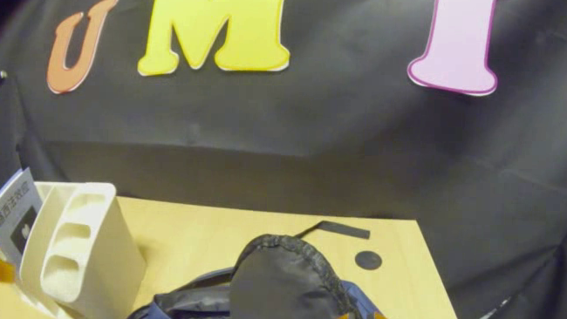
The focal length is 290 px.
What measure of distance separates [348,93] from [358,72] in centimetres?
4.8

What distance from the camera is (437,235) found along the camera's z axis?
0.61m

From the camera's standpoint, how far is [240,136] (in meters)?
0.60

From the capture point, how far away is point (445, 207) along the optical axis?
0.57 m

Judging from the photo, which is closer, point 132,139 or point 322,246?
point 322,246

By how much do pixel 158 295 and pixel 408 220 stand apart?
0.59 meters

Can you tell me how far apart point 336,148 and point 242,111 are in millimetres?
209

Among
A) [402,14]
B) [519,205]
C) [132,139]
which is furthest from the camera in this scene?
[132,139]

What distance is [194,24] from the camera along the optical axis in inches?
20.70

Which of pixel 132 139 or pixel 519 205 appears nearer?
pixel 519 205

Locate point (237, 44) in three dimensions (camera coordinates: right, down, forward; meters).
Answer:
(-0.102, -0.260, 0.526)

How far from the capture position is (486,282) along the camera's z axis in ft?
1.98

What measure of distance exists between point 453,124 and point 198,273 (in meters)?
0.60

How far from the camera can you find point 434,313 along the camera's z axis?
37.9cm

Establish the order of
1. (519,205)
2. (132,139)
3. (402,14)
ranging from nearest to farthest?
1. (402,14)
2. (519,205)
3. (132,139)

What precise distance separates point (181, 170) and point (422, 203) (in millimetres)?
580

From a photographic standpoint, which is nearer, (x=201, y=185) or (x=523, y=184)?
(x=523, y=184)

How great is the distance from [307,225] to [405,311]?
0.32m

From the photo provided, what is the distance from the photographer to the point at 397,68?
46.8 cm

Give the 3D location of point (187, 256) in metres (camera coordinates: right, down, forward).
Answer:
(-0.217, 0.220, 0.566)

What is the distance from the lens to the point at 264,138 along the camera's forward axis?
590 mm

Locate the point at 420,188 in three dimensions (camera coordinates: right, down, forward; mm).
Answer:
(297, 65, 572)

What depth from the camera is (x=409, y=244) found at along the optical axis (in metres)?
0.57
